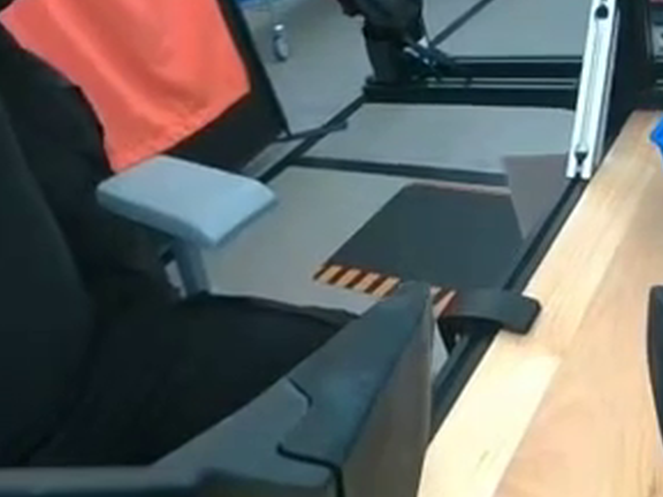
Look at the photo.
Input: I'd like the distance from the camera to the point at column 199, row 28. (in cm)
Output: 236.1
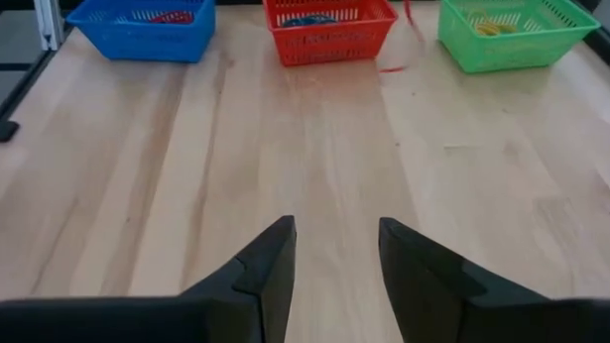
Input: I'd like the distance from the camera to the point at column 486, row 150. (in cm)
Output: 32.3
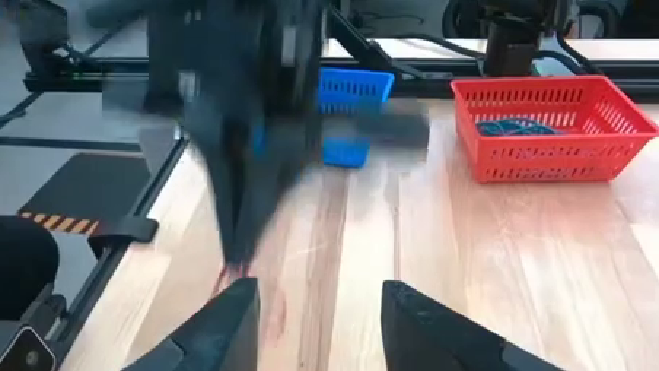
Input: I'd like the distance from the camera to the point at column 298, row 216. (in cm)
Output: 42.5
